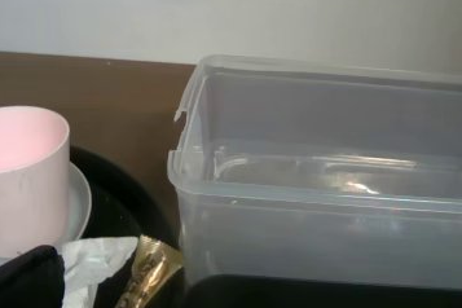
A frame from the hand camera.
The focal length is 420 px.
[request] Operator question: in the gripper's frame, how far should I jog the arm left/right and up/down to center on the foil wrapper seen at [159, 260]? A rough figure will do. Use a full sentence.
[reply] The sideways and vertical offset from the gripper's axis to the foil wrapper seen at [159, 260] is 6cm left and 11cm down.
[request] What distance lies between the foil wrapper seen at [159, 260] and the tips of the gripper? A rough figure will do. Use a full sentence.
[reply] The gap from the gripper tips to the foil wrapper seen at [159, 260] is around 17cm.
